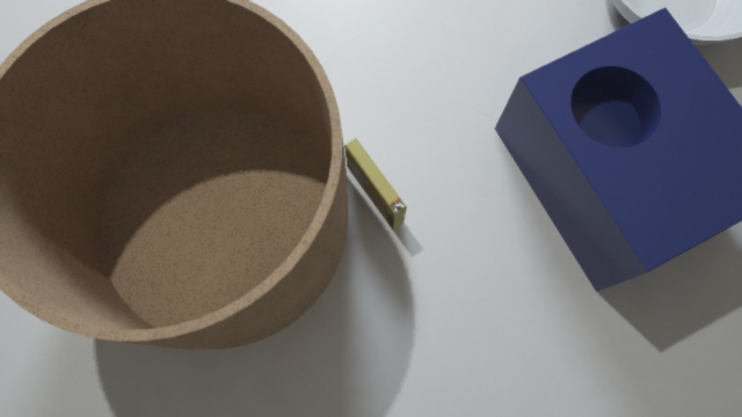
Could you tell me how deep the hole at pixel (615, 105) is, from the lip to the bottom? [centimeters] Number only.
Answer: 2.5
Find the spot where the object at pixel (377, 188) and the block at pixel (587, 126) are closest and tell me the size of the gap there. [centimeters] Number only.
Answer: 8.4
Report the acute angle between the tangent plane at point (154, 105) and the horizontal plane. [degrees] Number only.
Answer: 88
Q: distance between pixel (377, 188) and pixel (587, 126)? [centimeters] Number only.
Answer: 12.7
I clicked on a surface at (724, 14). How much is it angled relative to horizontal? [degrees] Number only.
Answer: 40
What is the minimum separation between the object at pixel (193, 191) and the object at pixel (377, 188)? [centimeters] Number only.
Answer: 0.5
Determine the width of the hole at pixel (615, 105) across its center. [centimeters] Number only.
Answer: 4.9
